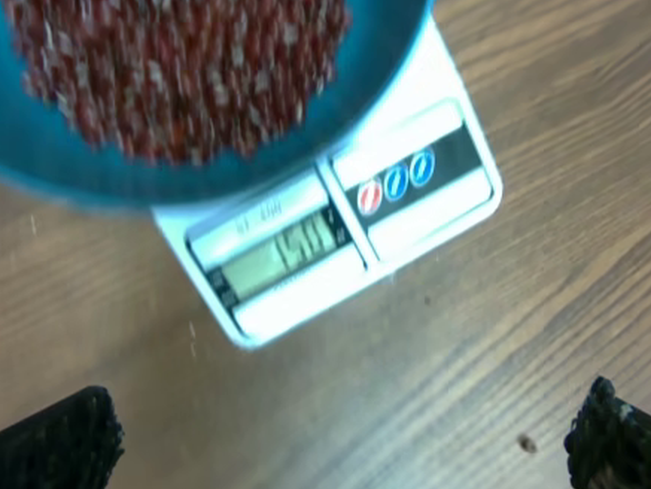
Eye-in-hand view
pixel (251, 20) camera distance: 18.0 cm
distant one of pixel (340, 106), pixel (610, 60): pixel (610, 60)
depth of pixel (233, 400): 24.8 cm
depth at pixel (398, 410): 25.7 cm
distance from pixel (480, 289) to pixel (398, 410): 7.8 cm
